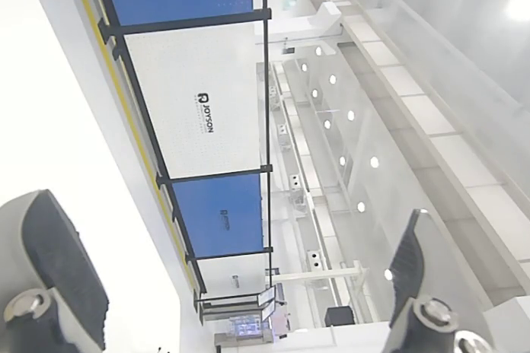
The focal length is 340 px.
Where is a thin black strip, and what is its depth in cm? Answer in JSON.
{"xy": [254, 15], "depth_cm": 198.0}
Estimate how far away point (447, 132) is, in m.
4.16
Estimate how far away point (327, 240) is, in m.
6.11
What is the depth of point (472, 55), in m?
3.90
